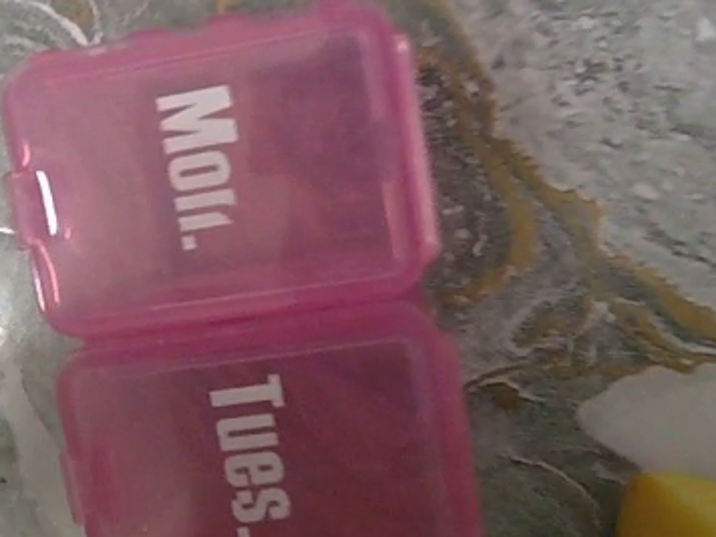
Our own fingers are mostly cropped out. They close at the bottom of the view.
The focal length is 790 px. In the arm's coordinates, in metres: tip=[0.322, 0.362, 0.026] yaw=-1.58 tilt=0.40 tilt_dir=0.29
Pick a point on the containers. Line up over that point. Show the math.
Containers: pixel (238, 338)
Going straight down, the gripper lands at: (289, 515)
Offset right in the picture: about -0.002 m
Offset up in the picture: about 0.025 m
Picture right, in the arm's axes = (cos(yaw), sin(yaw)) = (cos(-1.58), sin(-1.58)) = (-0.009, -1.000)
Picture up, in the arm's axes = (-sin(yaw), cos(yaw)) = (1.000, -0.009)
Move = offset right * picture right + offset up * picture up = -0.002 * (-0.009, -1.000) + 0.025 * (1.000, -0.009) = (0.025, 0.002) m
Target = tip + move = (0.322, 0.362) + (0.025, 0.002) = (0.347, 0.364) m
Length of the move = sqrt(0.025^2 + 0.002^2) = 0.025 m
Lined up to begin with (within 0.02 m)? 0.025 >= 0.02, so no
